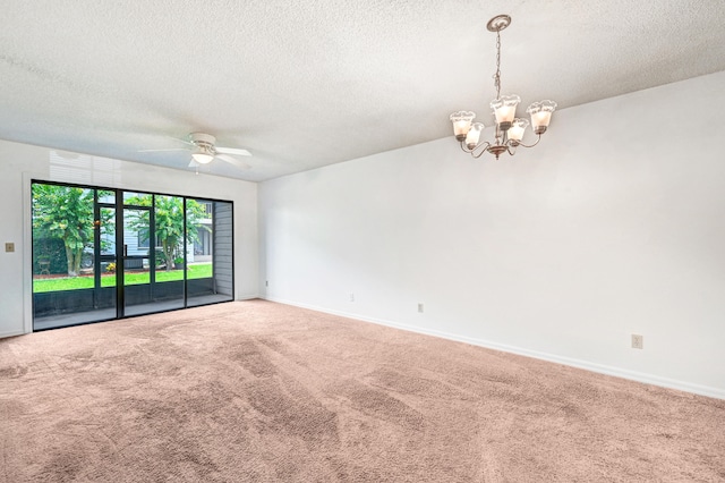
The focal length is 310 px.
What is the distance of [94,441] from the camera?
1924mm

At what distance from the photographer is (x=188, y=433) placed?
6.61 ft

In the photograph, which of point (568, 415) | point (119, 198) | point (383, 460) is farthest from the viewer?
point (119, 198)

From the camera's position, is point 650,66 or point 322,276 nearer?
point 650,66

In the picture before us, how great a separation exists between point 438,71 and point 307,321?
12.6ft

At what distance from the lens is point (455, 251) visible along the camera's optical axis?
12.9 ft

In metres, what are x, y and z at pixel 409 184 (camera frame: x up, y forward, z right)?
(0.82, 4.38, 0.67)

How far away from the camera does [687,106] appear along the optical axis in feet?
8.52

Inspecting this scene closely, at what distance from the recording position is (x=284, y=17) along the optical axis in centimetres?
185

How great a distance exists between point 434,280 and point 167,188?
4.91 metres

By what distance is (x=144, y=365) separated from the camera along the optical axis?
311cm

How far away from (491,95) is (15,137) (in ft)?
18.9

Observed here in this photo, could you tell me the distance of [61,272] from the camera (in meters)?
4.83

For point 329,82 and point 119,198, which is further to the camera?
point 119,198

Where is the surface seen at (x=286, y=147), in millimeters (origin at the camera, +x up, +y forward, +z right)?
(1334, 4363, -1092)

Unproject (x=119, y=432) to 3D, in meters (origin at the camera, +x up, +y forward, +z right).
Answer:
(-1.26, 2.01, -1.60)

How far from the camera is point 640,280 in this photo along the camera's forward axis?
2.78m

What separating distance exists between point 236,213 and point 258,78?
14.4ft

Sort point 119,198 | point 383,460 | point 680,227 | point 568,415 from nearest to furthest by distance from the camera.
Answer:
point 383,460 → point 568,415 → point 680,227 → point 119,198

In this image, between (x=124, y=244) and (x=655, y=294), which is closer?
(x=655, y=294)

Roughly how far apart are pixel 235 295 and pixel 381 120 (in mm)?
4859

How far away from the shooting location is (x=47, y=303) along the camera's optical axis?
193 inches

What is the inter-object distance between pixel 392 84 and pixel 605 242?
8.20 ft
